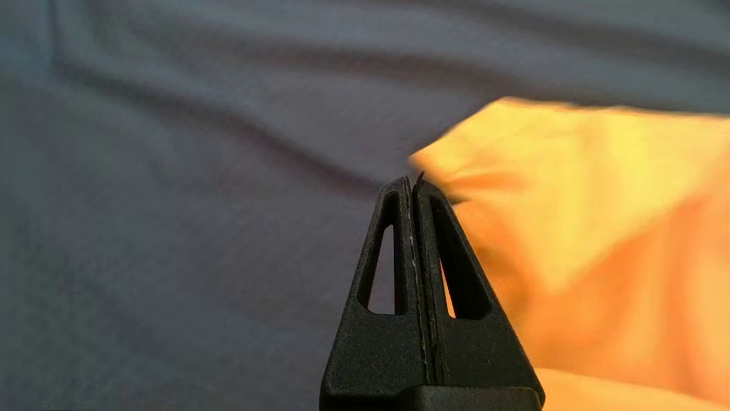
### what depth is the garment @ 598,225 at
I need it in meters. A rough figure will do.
Looks like 0.17 meters.

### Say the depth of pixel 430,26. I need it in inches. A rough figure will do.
Pixel 430,26 sits about 9 inches away.

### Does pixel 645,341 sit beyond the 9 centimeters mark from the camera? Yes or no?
yes

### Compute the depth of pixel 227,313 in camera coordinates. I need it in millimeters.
Estimated at 174 millimeters.

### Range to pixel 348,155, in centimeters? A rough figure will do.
Roughly 21 centimeters.

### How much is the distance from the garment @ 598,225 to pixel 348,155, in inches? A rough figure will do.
5 inches or so.

